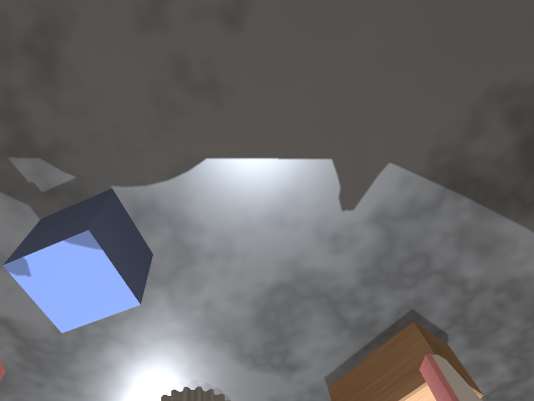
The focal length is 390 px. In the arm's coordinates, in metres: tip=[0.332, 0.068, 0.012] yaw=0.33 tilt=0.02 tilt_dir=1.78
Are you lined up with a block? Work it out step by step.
Block: pixel (83, 262)
Spot straight below the gripper: (214, 239)
Offset right in the picture ≈ -0.035 m
Offset up in the picture ≈ 0.008 m, after correcting for the viewing angle (in raw pixels, the point is below the landing spot)
Picture right, in the arm's axes = (cos(yaw), sin(yaw)) = (cos(0.33), sin(0.33)) = (0.946, 0.324)
Picture up, in the arm's axes = (-sin(yaw), cos(yaw)) = (-0.324, 0.946)
Move = offset right · picture right + offset up · picture up = -0.035 · (0.946, 0.324) + 0.008 · (-0.324, 0.946) = (-0.036, -0.004) m
New position = tip + move = (0.332, 0.068) + (-0.036, -0.004) = (0.296, 0.064) m
Distance to move = √((-0.036)² + (-0.004)²) = 0.036 m
Lined up (within 0.02 m)? 0.036 ≥ 0.02, so no
